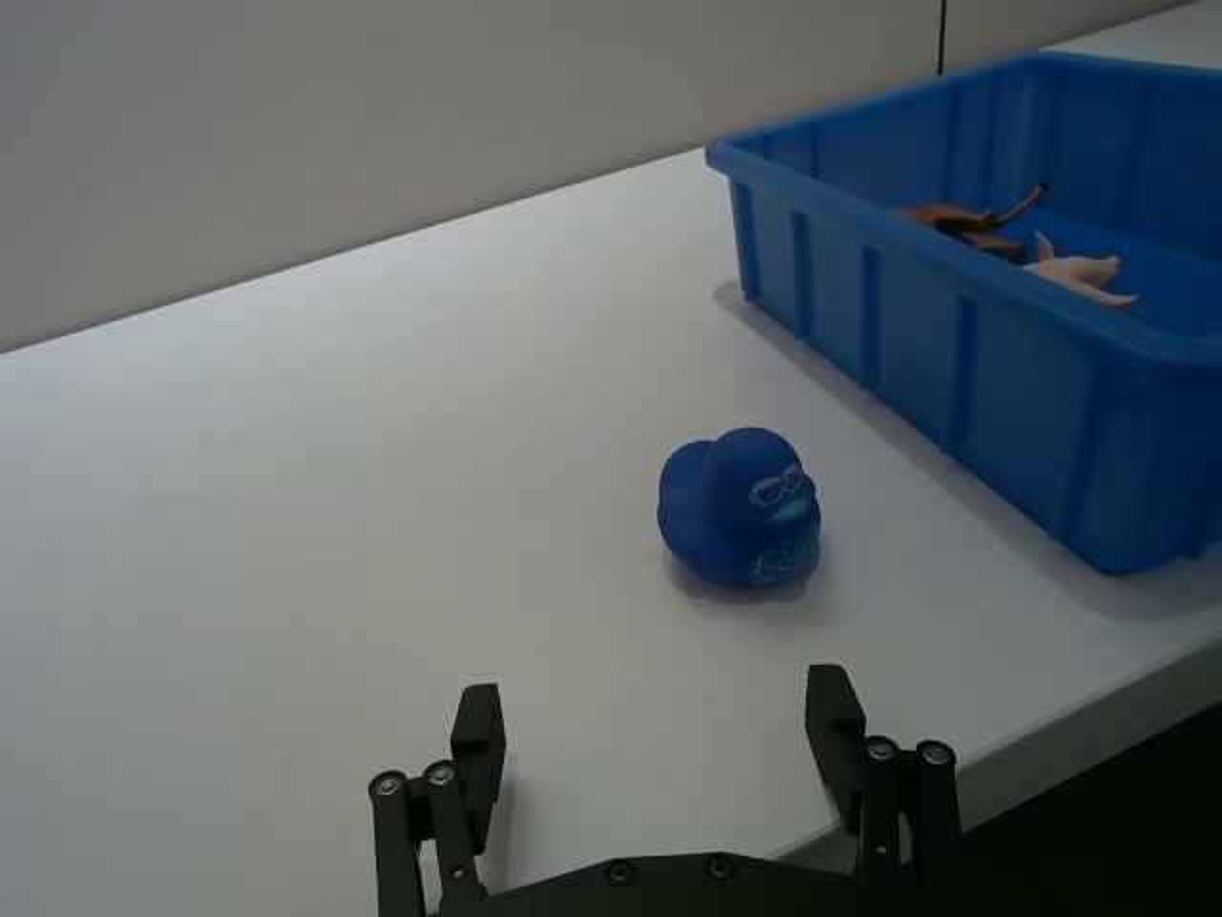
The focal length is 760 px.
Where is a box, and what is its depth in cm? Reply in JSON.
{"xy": [955, 365], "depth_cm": 22.0}
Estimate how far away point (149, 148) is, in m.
0.454
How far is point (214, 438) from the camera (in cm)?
33.9
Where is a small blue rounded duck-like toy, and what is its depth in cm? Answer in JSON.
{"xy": [745, 511], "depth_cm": 19.6}
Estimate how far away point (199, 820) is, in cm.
18.7
